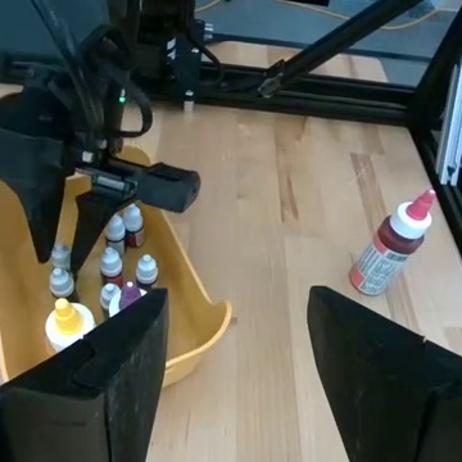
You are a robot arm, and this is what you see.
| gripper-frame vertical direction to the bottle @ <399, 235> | Down. |
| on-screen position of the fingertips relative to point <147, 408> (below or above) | Above. |
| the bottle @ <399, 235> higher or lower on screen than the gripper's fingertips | Higher. |
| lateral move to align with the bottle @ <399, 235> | Right by 14.2 centimetres. |
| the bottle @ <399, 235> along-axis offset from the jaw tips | 21.0 centimetres. |
